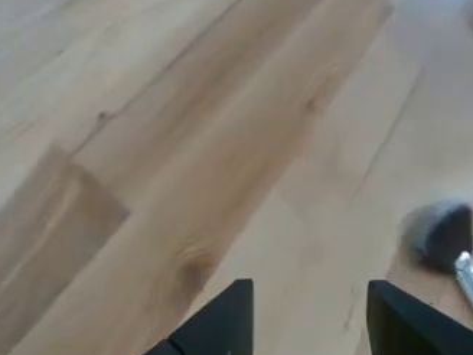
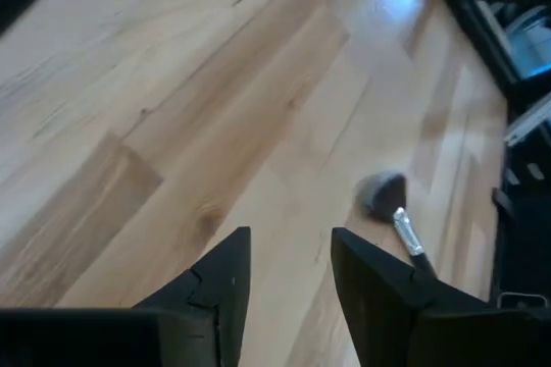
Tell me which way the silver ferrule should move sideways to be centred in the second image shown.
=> left
